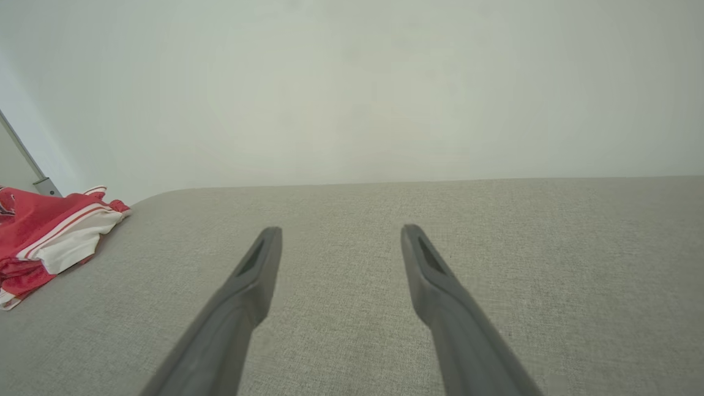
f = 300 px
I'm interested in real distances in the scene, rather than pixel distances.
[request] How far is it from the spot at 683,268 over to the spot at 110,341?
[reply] 0.451 m
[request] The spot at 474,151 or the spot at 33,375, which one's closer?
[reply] the spot at 33,375
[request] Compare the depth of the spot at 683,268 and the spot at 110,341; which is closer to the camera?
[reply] the spot at 683,268
